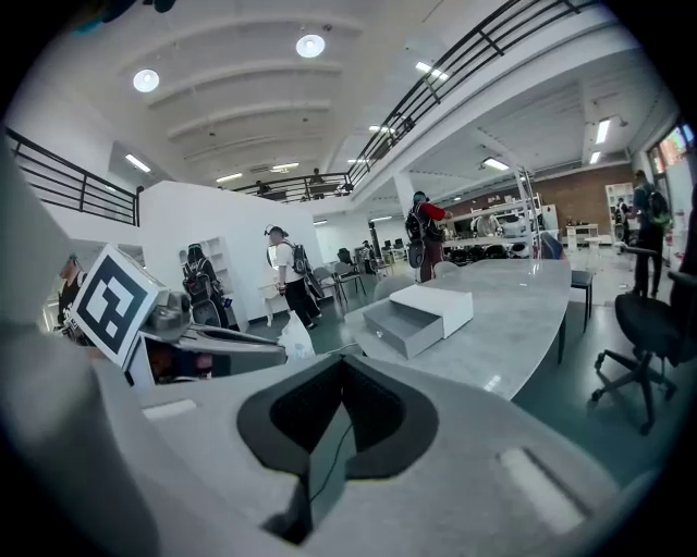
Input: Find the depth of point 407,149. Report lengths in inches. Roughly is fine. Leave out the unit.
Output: 100
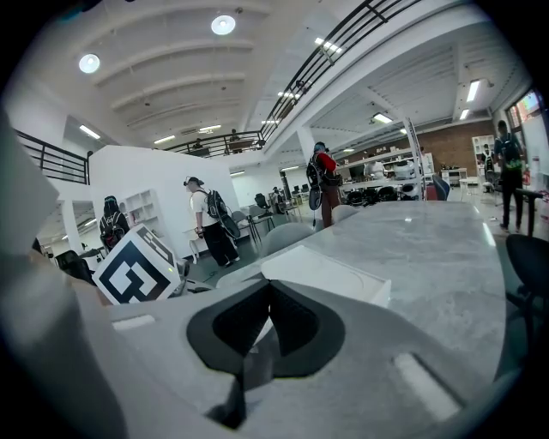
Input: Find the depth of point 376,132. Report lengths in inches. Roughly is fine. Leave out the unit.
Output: 62
